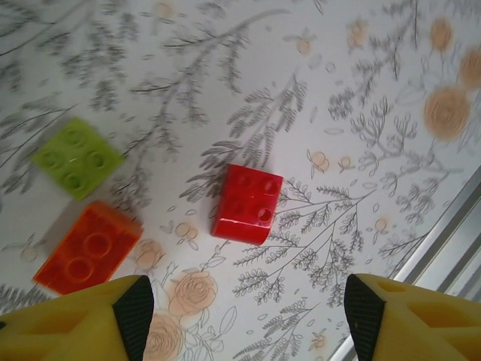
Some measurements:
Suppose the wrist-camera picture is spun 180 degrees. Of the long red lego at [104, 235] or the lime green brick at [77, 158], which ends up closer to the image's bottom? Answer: The lime green brick.
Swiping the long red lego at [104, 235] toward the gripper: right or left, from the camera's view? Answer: Right.
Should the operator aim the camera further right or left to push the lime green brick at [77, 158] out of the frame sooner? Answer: Right.
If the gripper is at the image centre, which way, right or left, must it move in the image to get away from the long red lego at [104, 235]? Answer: Right.
